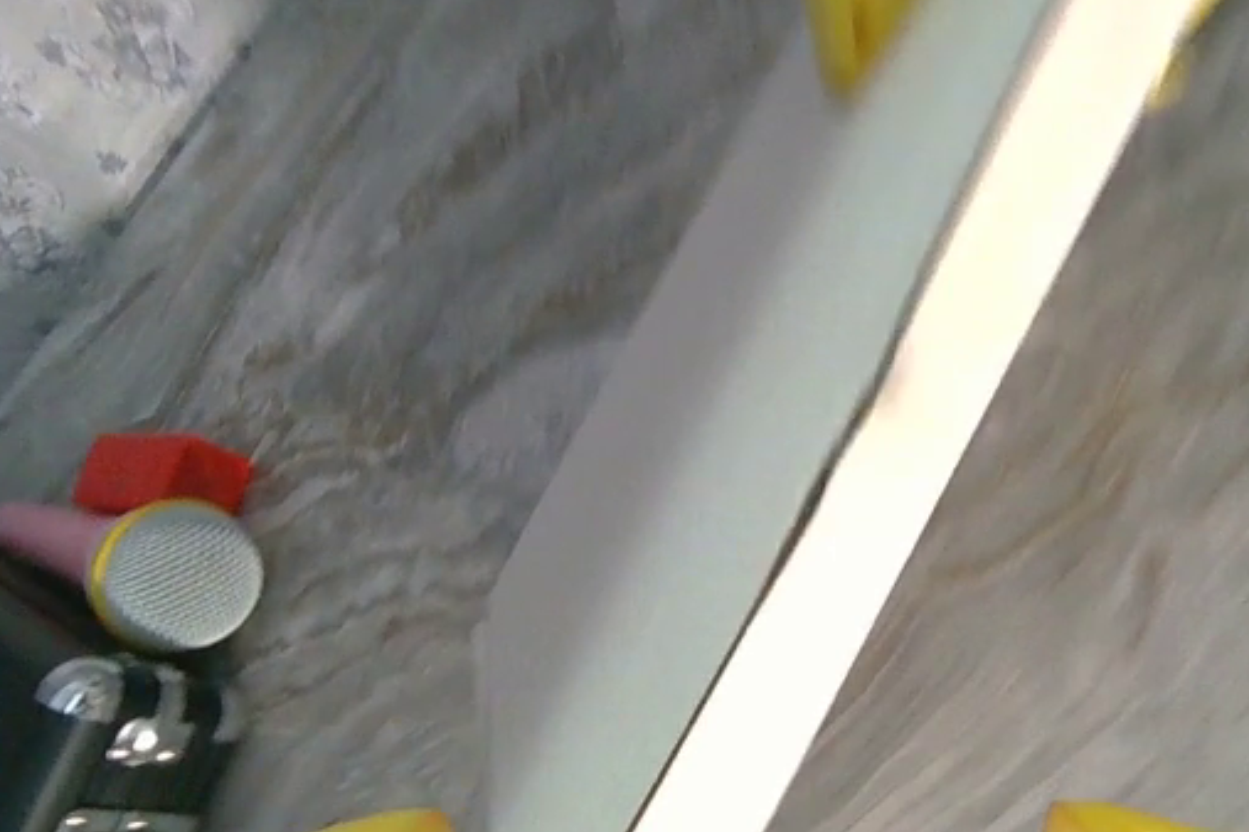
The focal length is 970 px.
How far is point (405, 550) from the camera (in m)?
0.324
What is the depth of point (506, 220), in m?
0.359
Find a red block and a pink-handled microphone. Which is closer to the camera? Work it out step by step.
Red block: pixel (134, 471), depth ≈ 35.8 cm
Pink-handled microphone: pixel (166, 572), depth ≈ 31.1 cm
Compare the depths: 31.1 < 35.8
Closer: pink-handled microphone
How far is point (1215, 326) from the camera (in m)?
0.230
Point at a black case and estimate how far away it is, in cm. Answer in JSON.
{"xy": [80, 754], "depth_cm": 27.5}
